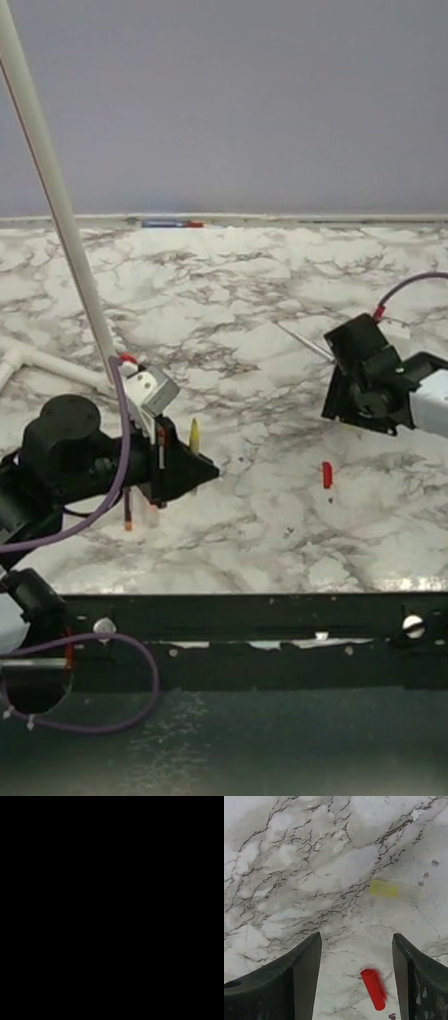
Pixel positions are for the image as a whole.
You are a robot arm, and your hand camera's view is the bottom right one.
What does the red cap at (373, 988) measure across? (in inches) About 0.6 in across.
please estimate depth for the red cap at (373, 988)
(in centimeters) The camera is 21.3 cm from the red cap at (373, 988).
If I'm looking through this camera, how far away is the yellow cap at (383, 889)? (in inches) It's 7.5 in away.
